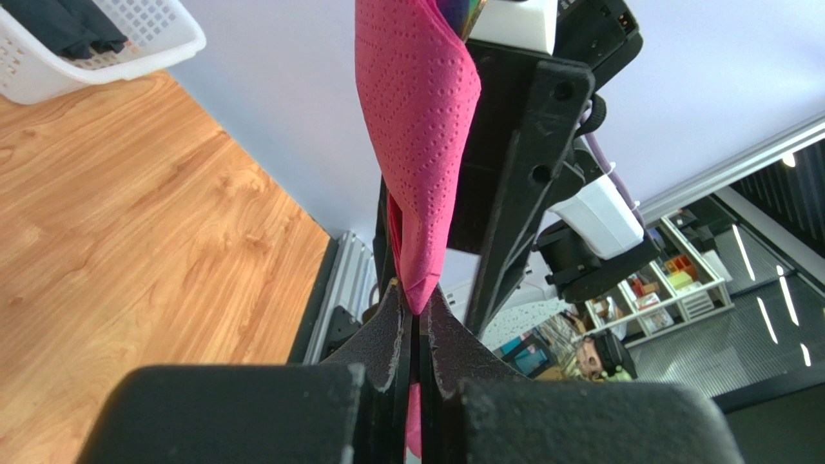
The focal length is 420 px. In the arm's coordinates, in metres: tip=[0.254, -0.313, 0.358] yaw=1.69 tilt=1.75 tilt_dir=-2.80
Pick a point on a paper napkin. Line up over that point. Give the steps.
Paper napkin: at (418, 125)
Spot straight below the gripper: below the picture
Gap right in the picture ~ -0.048 m
Gap up in the picture ~ -0.007 m, ignoring height (the point only appears above the landing spot because of the viewpoint)
Picture right, in the arm's axes = (cos(yaw), sin(yaw)) = (cos(1.69), sin(1.69)) = (-0.119, 0.993)
Picture up, in the arm's axes = (-sin(yaw), cos(yaw)) = (-0.993, -0.119)
Move = gap right * picture right + gap up * picture up = -0.048 * (-0.119, 0.993) + (-0.007) * (-0.993, -0.119) = (0.013, -0.047) m
Goal = tip + move = (0.254, -0.313) + (0.013, -0.047) = (0.267, -0.360) m
Distance to move = sqrt(0.013**2 + (-0.047)**2) = 0.049 m
Lined up to begin with (within 0.02 m)? 0.049 >= 0.02, so no
